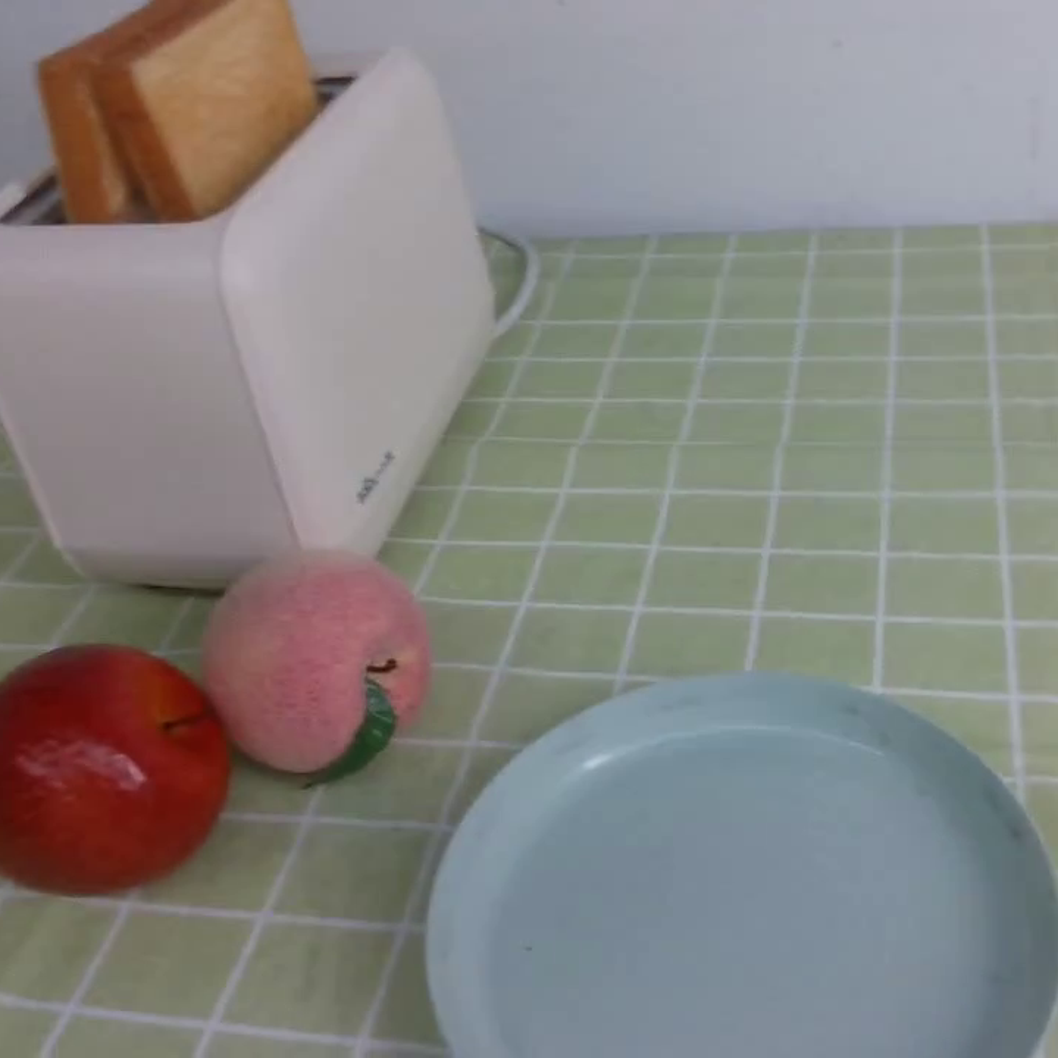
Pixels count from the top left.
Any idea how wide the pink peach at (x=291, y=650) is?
75 mm
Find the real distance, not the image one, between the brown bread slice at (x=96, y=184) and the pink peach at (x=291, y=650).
180 mm
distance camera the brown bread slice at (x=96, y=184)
467 mm
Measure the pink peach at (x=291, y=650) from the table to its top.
76 mm
